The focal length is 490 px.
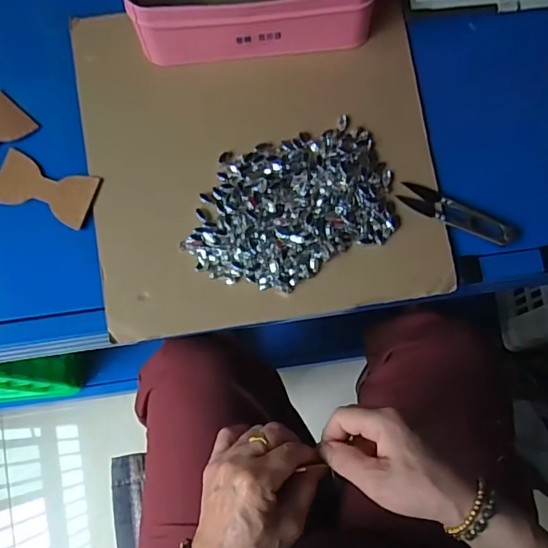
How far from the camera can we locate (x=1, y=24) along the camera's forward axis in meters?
0.494

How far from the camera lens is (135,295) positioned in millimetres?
412

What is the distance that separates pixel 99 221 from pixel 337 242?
201mm

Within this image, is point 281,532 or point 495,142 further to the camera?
point 495,142

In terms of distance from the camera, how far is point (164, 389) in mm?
466

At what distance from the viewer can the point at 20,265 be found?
423 mm

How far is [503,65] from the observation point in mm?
473

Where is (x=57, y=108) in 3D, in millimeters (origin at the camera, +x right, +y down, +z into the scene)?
(-184, -133, 468)

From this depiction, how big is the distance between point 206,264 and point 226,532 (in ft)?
0.695

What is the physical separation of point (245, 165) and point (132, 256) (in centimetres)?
12.2

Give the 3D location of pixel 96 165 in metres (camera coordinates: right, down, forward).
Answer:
(-0.148, -0.084, 0.449)

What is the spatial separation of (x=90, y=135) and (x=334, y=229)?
224 millimetres

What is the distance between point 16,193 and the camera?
0.444 m

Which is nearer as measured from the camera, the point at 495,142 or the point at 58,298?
the point at 58,298

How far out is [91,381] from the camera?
0.915 metres

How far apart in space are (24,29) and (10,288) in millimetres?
232

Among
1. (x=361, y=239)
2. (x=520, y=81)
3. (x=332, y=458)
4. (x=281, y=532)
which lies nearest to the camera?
(x=281, y=532)

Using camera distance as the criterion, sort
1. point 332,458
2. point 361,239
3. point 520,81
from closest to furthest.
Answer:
point 332,458
point 361,239
point 520,81

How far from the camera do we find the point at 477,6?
484 millimetres

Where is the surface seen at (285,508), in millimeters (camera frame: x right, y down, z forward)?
(8, 161, 304)

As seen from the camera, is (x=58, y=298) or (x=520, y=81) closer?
(x=58, y=298)

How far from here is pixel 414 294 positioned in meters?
0.402

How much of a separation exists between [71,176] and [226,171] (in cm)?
13.1
